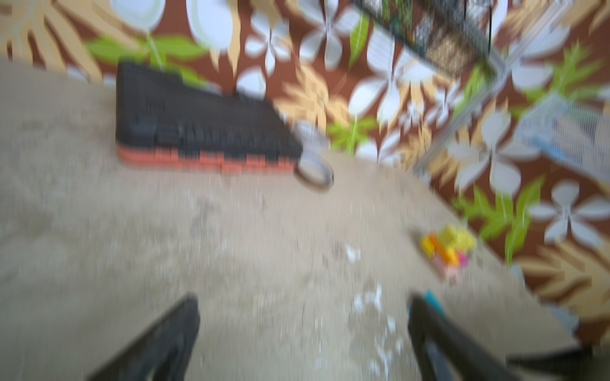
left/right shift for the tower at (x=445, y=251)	26 cm right.
